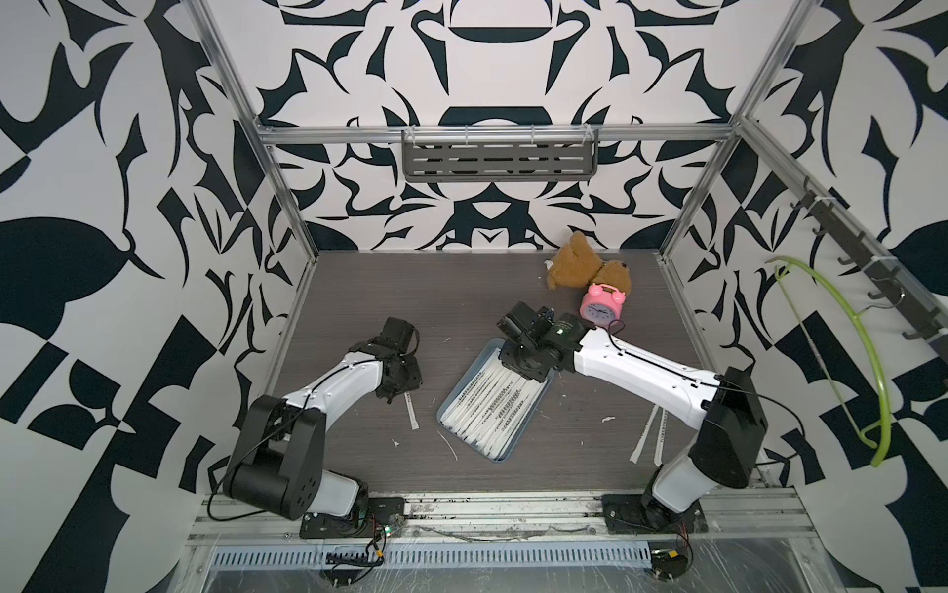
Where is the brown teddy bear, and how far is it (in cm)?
(578, 264), 107.9 cm
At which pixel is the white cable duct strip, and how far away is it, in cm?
(386, 556), 71.5 cm
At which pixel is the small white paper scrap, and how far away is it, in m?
(450, 445), 0.850 m
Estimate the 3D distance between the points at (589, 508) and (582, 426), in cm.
17.1
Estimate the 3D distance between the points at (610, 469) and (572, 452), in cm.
8.5
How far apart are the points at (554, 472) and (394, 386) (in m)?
0.396
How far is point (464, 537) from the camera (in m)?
0.736
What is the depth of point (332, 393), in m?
0.518
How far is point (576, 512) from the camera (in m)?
0.772
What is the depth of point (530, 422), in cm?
84.5
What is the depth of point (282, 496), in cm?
43.0
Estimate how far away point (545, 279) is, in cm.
110.9
